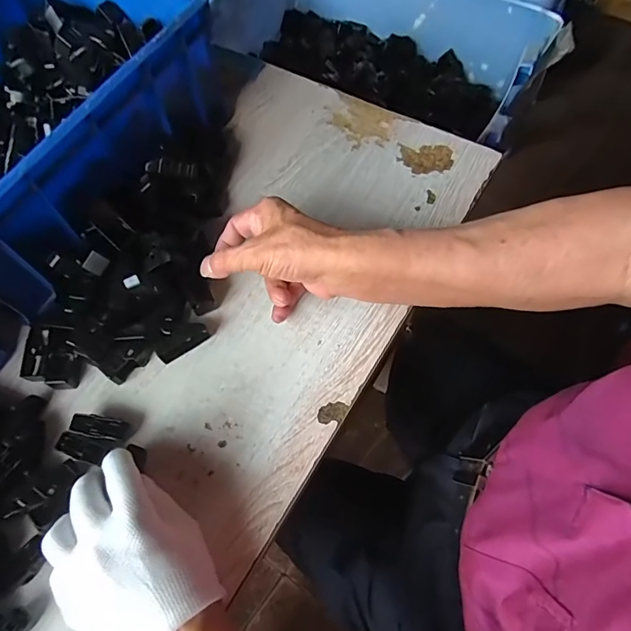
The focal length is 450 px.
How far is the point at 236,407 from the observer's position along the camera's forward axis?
15.28 inches

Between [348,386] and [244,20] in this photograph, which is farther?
[244,20]

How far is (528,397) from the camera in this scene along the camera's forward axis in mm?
430

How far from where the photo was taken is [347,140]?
524mm

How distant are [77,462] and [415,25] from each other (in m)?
0.84

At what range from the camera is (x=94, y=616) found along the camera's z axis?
27.5 cm

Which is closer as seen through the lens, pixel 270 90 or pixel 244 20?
pixel 270 90

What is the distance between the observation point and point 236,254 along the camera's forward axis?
1.215ft

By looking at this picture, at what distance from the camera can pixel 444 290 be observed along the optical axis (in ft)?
1.17

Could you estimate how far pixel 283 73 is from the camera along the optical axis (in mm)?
577

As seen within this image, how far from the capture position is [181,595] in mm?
275

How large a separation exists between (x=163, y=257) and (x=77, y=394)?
0.15m

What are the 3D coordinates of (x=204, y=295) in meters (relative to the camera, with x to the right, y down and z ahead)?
(-0.103, -0.015, 0.413)

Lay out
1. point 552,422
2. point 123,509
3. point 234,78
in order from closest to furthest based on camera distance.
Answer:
point 123,509
point 552,422
point 234,78

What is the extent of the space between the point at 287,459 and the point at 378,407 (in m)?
0.80

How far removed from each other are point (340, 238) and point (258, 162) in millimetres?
220

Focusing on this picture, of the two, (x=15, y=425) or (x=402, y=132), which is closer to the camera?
(x=15, y=425)

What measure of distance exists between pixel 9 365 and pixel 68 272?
0.11 m

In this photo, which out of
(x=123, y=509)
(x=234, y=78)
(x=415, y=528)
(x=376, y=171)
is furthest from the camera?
(x=234, y=78)

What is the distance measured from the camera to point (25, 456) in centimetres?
35.8

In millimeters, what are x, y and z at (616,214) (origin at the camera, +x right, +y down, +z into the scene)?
(205, -67, 314)

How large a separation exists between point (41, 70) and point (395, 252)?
0.45 metres

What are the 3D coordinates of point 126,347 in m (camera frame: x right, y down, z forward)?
(-0.169, 0.031, 0.396)
